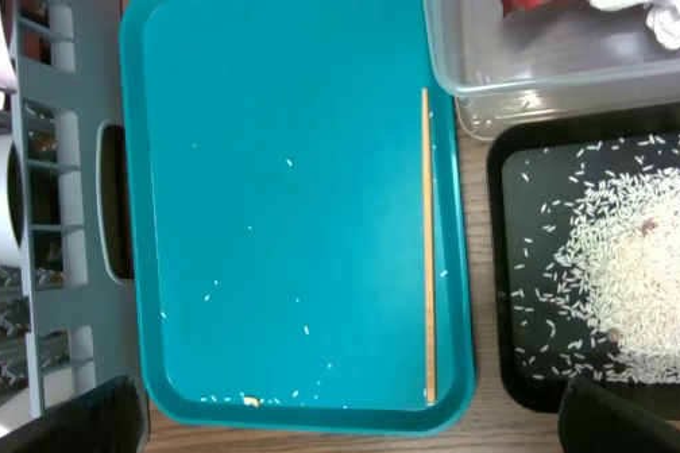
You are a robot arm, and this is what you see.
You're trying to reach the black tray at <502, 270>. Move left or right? right
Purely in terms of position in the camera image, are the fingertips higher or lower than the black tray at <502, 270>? lower
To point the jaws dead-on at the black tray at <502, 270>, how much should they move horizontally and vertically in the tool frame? right: 4.4 inches, then down: 3.2 inches
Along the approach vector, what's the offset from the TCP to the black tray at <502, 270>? approximately 8.3 inches
